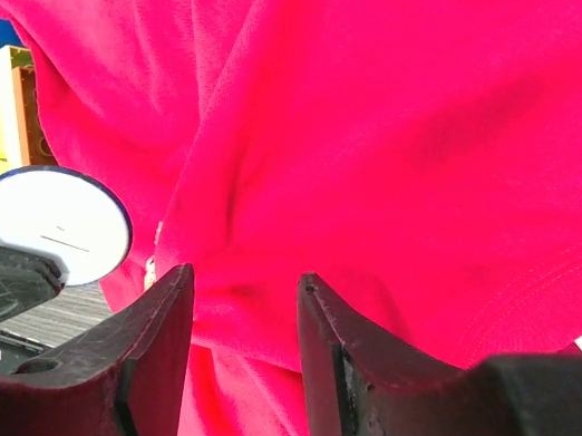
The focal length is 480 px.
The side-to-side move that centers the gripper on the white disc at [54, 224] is 0.05 meters left.
